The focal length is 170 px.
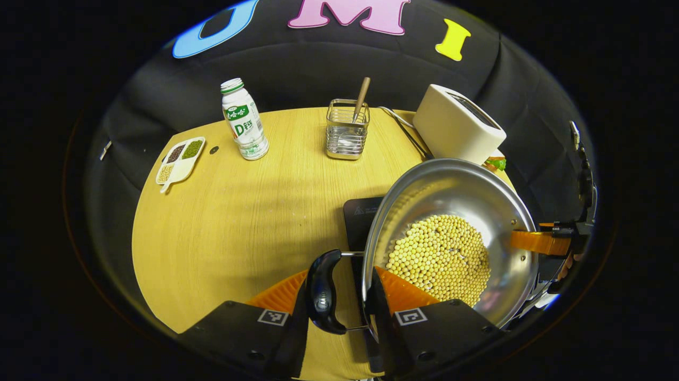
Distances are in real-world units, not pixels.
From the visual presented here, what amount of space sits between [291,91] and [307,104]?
0.242 ft

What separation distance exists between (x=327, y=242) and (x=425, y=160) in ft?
0.983

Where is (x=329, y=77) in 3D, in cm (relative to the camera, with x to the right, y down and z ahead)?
(-3.0, -37.1, 39.1)

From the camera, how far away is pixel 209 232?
236 millimetres

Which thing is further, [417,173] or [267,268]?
[267,268]

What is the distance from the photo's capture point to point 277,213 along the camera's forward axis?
10.57 inches

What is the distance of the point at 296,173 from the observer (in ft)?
1.042

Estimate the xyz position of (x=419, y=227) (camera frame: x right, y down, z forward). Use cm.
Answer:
(10.6, 5.5, 20.3)

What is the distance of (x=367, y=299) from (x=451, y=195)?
0.195 meters

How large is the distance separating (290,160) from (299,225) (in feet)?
0.527

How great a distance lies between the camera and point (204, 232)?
23.5cm

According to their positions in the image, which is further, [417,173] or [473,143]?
[473,143]

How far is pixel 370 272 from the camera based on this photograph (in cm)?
11.1

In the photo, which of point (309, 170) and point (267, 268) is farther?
point (309, 170)

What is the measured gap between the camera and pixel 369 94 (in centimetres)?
45.2

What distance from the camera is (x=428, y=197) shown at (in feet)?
0.659

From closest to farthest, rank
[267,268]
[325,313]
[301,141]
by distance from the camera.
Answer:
[325,313]
[267,268]
[301,141]

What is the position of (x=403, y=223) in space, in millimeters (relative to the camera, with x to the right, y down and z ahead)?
(78, 45, 194)

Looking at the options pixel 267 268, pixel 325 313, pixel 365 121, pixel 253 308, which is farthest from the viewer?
pixel 365 121

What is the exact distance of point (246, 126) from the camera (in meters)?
0.257

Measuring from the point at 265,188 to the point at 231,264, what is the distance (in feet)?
0.547

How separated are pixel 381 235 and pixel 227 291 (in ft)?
0.841

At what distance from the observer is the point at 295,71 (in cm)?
35.9
